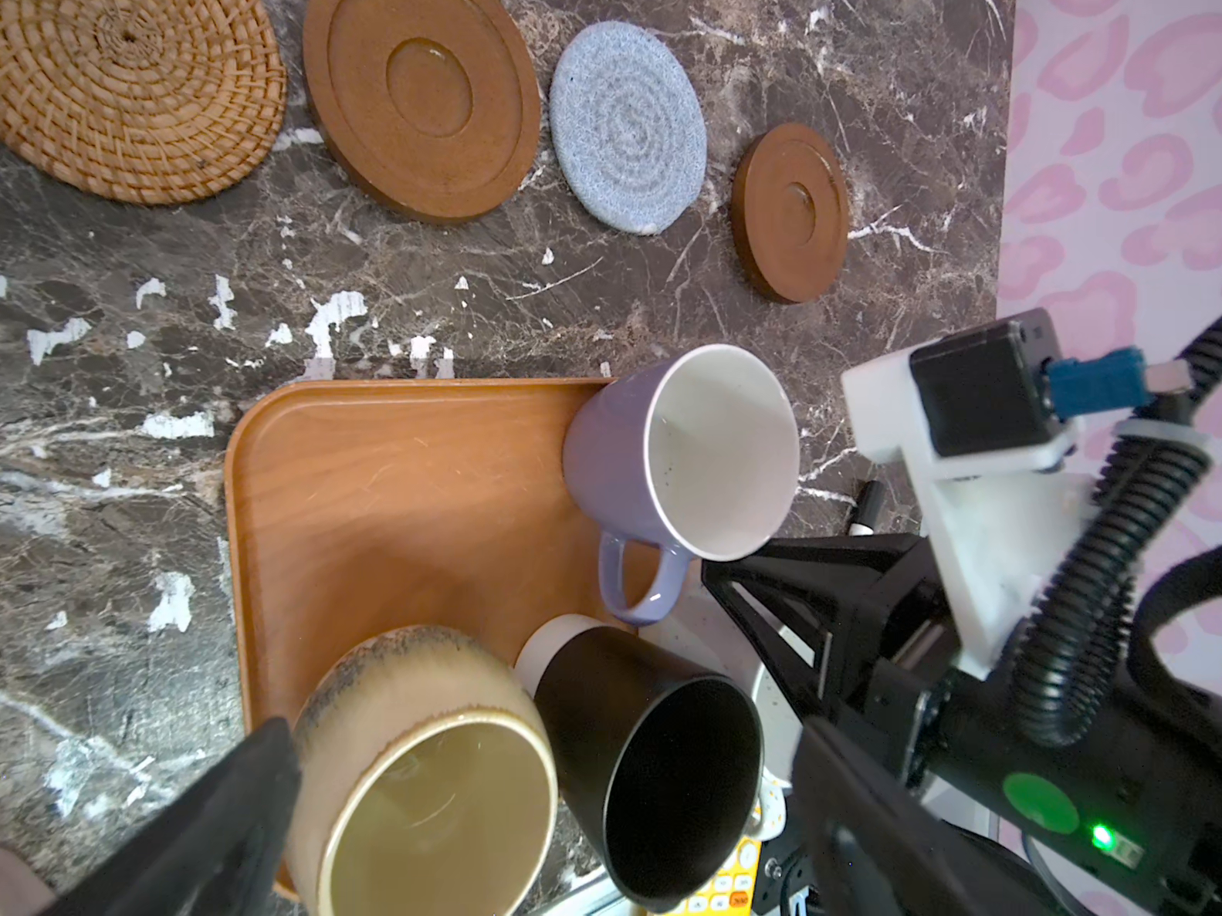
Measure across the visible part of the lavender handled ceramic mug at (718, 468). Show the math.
Actual size ≈ 10.8 cm
Edge pixels: (589, 517), (798, 439)
Apparent size = √((798 - 589)² + (517 - 439)²) = 223 px
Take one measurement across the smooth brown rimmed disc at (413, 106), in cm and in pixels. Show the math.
Actual size ≈ 10.6 cm
Edge pixels: (314, 106), (539, 106)
Apparent size = 539 - 314 = 225 px
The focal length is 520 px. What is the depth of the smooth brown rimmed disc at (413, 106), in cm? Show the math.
Depth = focal length · actual size / apparent size = 520 · 10.6 / 225 = 24.5 cm
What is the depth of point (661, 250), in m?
0.318
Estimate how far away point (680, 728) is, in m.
0.256
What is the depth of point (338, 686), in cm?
19.4
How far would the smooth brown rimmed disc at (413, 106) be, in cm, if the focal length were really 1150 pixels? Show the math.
Depth = focal length · actual size / apparent size = 1150 · 10.6 / 225 = 54.2 cm
